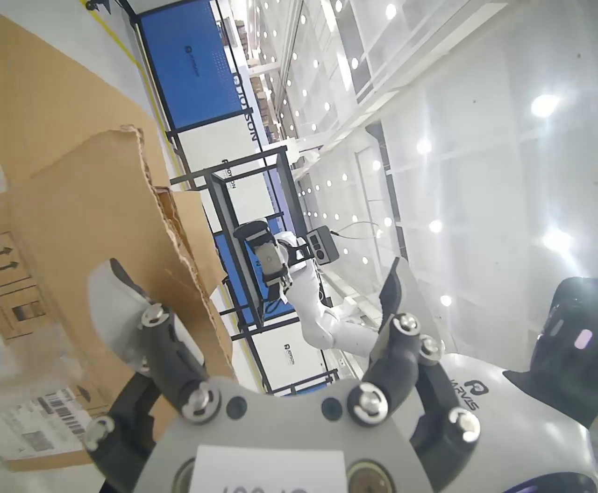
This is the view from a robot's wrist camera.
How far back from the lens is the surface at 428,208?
Approximately 4.747 m.
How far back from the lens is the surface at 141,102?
Approximately 2.378 m.
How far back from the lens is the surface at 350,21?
Approximately 3.976 m.
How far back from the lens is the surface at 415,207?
Approximately 4.979 m.
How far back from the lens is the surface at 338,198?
Approximately 6.306 m.
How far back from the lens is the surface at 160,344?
Approximately 0.070 m.
